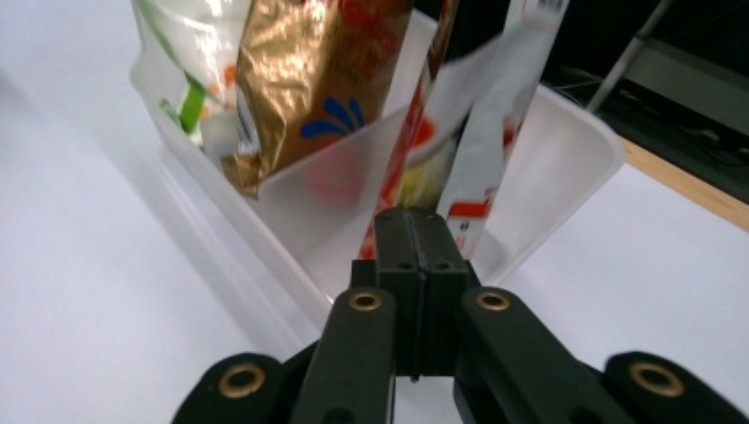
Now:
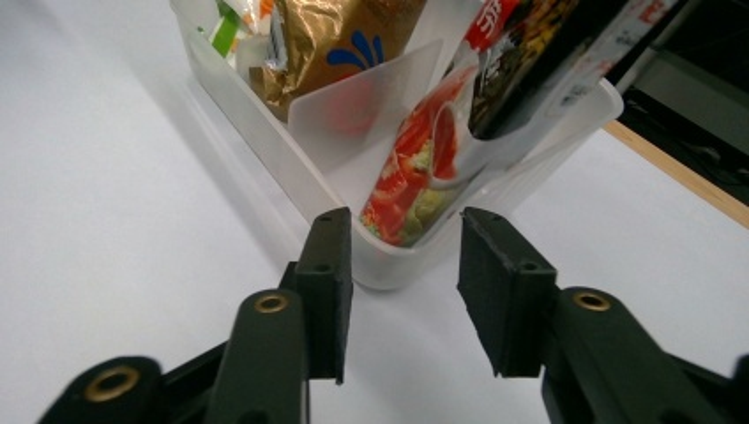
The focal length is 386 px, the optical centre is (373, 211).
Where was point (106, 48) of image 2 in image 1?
[74, 125]
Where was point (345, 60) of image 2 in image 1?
[321, 130]
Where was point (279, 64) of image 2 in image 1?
[252, 146]
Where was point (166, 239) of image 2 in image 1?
[145, 343]
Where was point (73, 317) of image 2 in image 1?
out of view
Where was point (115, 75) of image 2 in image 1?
[84, 155]
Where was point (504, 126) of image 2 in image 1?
moved
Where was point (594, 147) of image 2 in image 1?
hidden
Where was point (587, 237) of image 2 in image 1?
[597, 278]
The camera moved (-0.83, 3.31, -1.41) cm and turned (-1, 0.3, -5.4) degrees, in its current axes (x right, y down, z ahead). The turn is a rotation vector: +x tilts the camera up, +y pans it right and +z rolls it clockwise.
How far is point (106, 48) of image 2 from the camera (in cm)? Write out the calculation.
Same point in image 1: (74, 125)
Lens distortion: small
Without the rotation = (74, 125) rotated by (1, -0.3, 5.4) degrees = (79, 89)
Disparity in y = 89 - 48 = 41 px
Pixels from centre = 89 - 211 = -122 px
Depth = (focal length · move down - pixels from centre · move ahead) / disparity = (386 · 3.31 - (-122) · (-1.41)) / 41 = (1277.66 - 172.02) / 41 = 1105.64 / 41 = 27.0 cm
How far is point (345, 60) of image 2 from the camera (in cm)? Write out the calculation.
Same point in image 1: (321, 130)
Lens distortion: small
Without the rotation = (321, 130) rotated by (1, -0.3, 5.4) degrees = (327, 118)
Disparity in y = 118 - 60 = 58 px
Pixels from centre = 118 - 211 = -93 px
Depth = (focal length · move down - pixels from centre · move ahead) / disparity = (386 · 3.31 - (-93) · (-1.41)) / 58 = (1277.66 - 131.13) / 58 = 1146.53 / 58 = 19.8 cm
